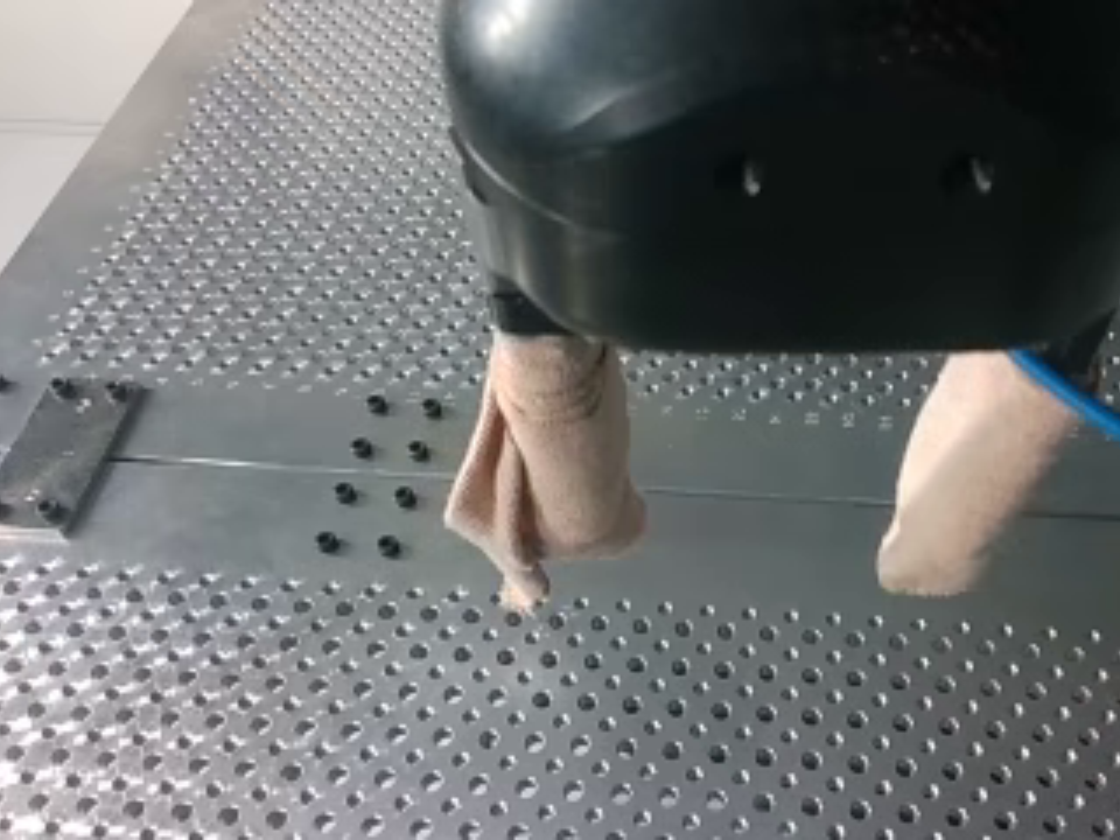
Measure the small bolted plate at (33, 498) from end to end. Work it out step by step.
True size ≈ 9.8 cm
Opposite edges: (10, 538), (104, 383)
Size in pixels = √((104 - 10)² + (538 - 383)²) = 181 px
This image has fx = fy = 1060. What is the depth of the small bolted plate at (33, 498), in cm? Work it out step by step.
Depth = focal length · true size / size in pixels = 1060 · 9.8 / 181 = 57.4 cm
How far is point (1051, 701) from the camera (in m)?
0.474
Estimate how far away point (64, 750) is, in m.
0.458
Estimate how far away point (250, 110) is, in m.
0.752
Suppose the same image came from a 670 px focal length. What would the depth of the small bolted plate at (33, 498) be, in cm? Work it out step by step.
Depth = focal length · true size / size in pixels = 670 · 9.8 / 181 = 36.3 cm
